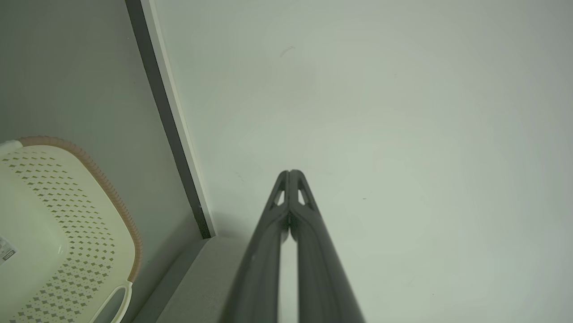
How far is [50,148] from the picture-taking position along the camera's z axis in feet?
0.851

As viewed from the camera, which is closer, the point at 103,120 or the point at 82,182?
the point at 82,182

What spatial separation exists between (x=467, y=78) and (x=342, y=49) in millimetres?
231

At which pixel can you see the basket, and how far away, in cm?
(67, 233), 37.0 cm

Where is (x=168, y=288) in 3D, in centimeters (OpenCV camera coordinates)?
(-29.7, 29.1, 53.1)

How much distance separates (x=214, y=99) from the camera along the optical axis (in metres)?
0.522

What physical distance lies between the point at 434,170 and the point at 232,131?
1.581 ft

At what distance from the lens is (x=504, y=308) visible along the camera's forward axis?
0.620m

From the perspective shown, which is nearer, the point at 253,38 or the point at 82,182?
the point at 82,182

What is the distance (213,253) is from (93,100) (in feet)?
1.504

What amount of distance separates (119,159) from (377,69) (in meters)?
0.570

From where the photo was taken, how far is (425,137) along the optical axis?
17.44 inches

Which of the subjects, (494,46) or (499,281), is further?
(499,281)

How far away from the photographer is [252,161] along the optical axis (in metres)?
0.590

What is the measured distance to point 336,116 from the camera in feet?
1.549

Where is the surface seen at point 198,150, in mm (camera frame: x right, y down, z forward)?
(-253, -60, 613)

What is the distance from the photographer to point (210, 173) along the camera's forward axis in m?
0.643

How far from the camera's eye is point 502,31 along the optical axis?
0.335m
